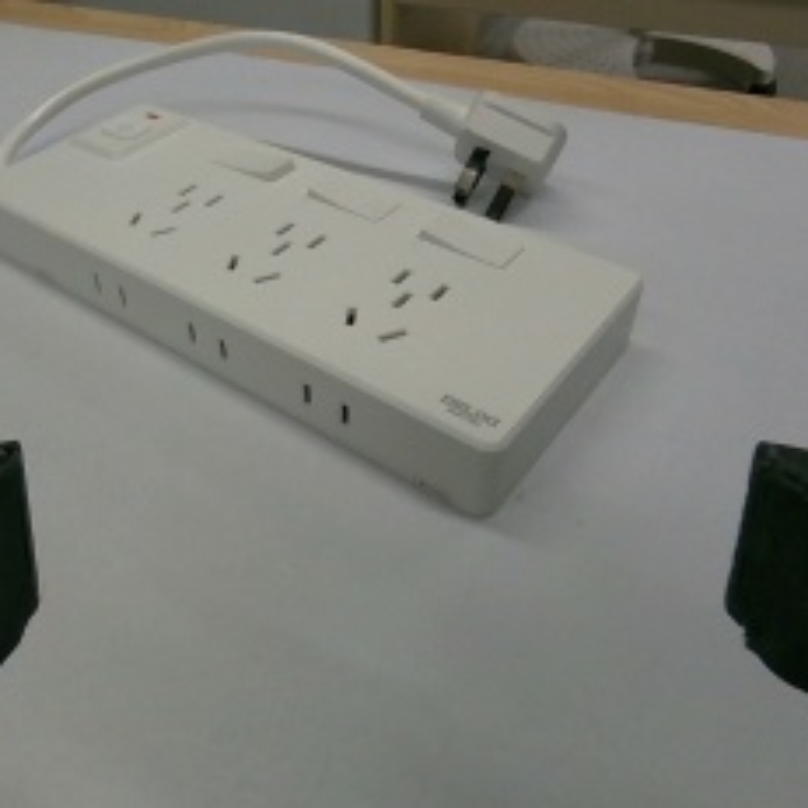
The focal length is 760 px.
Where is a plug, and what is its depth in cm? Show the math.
Position in the image: (508, 141)
Edge pixels: (459, 137), (542, 174)
Size in the image = sqrt((542 - 459)^2 + (174 - 137)^2) = 91 px
True size: about 3.2 cm
Depth = focal length * true size / size in the image = 760 * 3.2 / 91 = 26.7 cm
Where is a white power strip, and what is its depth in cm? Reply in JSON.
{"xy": [407, 320], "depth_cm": 20.3}
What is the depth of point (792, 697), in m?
0.151
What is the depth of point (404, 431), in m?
0.185
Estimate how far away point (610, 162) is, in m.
0.310
